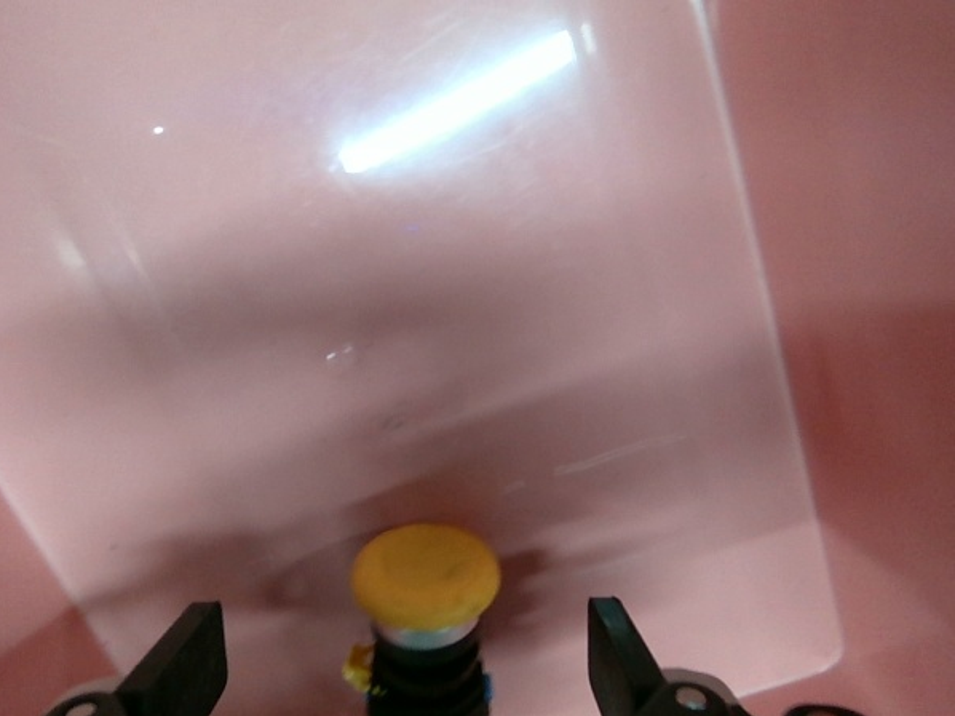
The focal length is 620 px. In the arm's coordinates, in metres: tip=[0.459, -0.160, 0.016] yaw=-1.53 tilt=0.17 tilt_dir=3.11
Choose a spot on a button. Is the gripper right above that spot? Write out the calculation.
Button: pixel (425, 641)
Spot straight below the gripper: (407, 611)
Offset right in the image ≈ 0.005 m
Offset up in the image ≈ -0.009 m
Image right, in the arm's axes = (cos(yaw), sin(yaw)) = (cos(-1.53), sin(-1.53)) = (0.041, -0.999)
Image up, in the arm's axes = (-sin(yaw), cos(yaw)) = (0.999, 0.041)
Move = offset right × image right + offset up × image up = 0.005 × (0.041, -0.999) + (-0.009) × (0.999, 0.041) = (-0.009, -0.005) m
Goal = tip + move = (0.459, -0.160) + (-0.009, -0.005) = (0.450, -0.165) m
Length of the move = √((-0.009)² + (-0.005)²) = 0.010 m
Lined up (within 0.02 m)? 0.010 < 0.02, so yes
